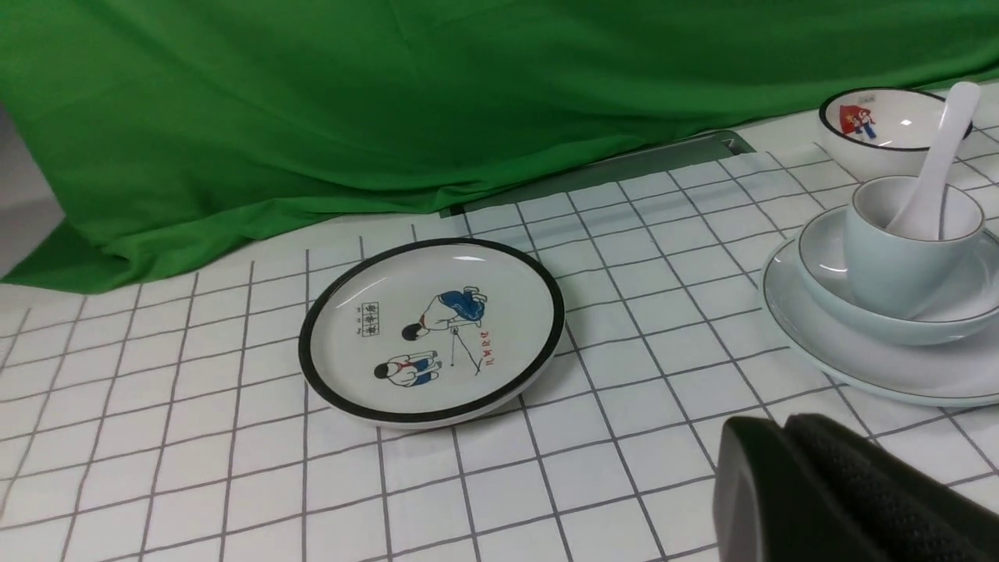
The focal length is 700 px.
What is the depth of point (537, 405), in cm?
45.5
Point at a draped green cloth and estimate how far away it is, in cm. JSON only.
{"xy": [227, 119], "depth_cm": 59.5}
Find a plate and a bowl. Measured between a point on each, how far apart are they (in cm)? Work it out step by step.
Plate: pixel (431, 329), depth ≈ 51.1 cm
Bowl: pixel (879, 122), depth ≈ 63.0 cm
Difference across the image ≈ 42.5 cm
Depth difference = 63.0 − 51.1 = 11.9 cm
Distance = √(difference across the image² + depth difference²) = √(42.5² + 11.9²) = 44.1 cm
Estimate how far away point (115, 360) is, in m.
0.535
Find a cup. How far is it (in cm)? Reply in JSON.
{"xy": [900, 268], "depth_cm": 42.5}
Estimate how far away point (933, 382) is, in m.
0.429
